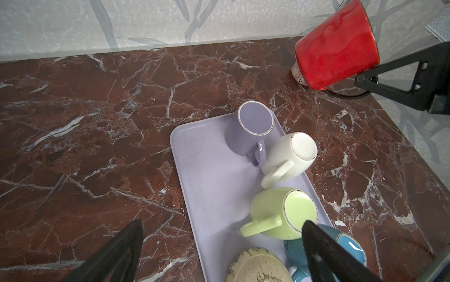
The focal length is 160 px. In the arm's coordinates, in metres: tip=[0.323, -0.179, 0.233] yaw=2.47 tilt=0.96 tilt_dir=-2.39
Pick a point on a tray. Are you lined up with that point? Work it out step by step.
Tray: pixel (221, 179)
Going straight down, the gripper lands at: (198, 230)
Offset right in the image ≈ 0.041 m
Offset up in the image ≈ 0.086 m
Image right, in the arm's axes = (cos(yaw), sin(yaw)) = (cos(2.47), sin(2.47)) = (-0.783, 0.622)
Image up, in the arm's axes = (-sin(yaw), cos(yaw)) = (-0.622, -0.783)
Move = offset right × image right + offset up × image up = 0.041 × (-0.783, 0.622) + 0.086 × (-0.622, -0.783) = (-0.086, -0.042) m
Target = tip + move = (0.323, -0.179) + (-0.086, -0.042) = (0.237, -0.221) m
Distance to move = √((-0.086)² + (-0.042)²) = 0.096 m
Lined up (within 0.02 m)? 0.096 ≥ 0.02, so no
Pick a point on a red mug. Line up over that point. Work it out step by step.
Red mug: pixel (336, 52)
Going straight down, the gripper lands at: (198, 230)
Offset right in the image ≈ 0.157 m
Offset up in the image ≈ 0.195 m
Image right, in the arm's axes = (cos(yaw), sin(yaw)) = (cos(2.47), sin(2.47)) = (-0.783, 0.622)
Image up, in the arm's axes = (-sin(yaw), cos(yaw)) = (-0.622, -0.783)
Move = offset right × image right + offset up × image up = 0.157 × (-0.783, 0.622) + 0.195 × (-0.622, -0.783) = (-0.244, -0.055) m
Target = tip + move = (0.323, -0.179) + (-0.244, -0.055) = (0.079, -0.234) m
Distance to move = √((-0.244)² + (-0.055)²) = 0.250 m
Lined up before moving (within 0.02 m)? 0.250 ≥ 0.02, so no
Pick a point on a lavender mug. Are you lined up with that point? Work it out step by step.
Lavender mug: pixel (250, 125)
Going straight down, the gripper lands at: (198, 230)
Offset right in the image ≈ 0.081 m
Offset up in the image ≈ 0.160 m
Image right, in the arm's axes = (cos(yaw), sin(yaw)) = (cos(2.47), sin(2.47)) = (-0.783, 0.622)
Image up, in the arm's axes = (-sin(yaw), cos(yaw)) = (-0.622, -0.783)
Move = offset right × image right + offset up × image up = 0.081 × (-0.783, 0.622) + 0.160 × (-0.622, -0.783) = (-0.163, -0.075) m
Target = tip + move = (0.323, -0.179) + (-0.163, -0.075) = (0.160, -0.254) m
Distance to move = √((-0.163)² + (-0.075)²) = 0.179 m
Lined up (within 0.02 m)? 0.179 ≥ 0.02, so no
